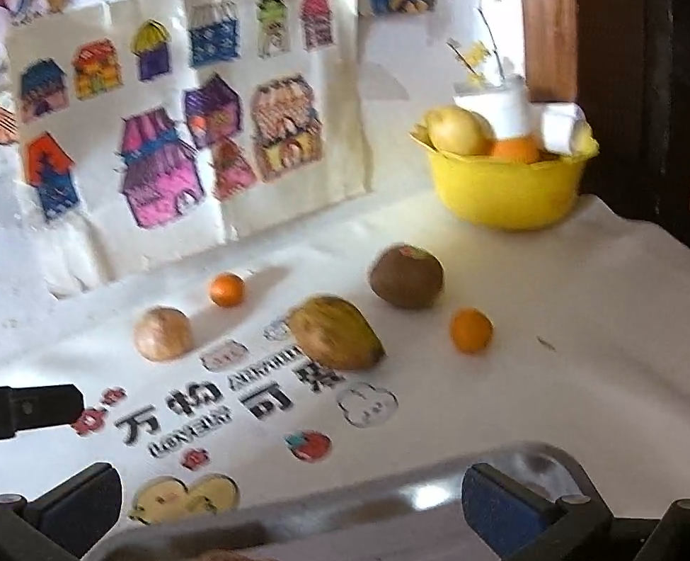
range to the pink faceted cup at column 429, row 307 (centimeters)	Not in frame.
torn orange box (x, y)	No torn orange box in view.
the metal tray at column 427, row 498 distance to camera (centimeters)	28.9
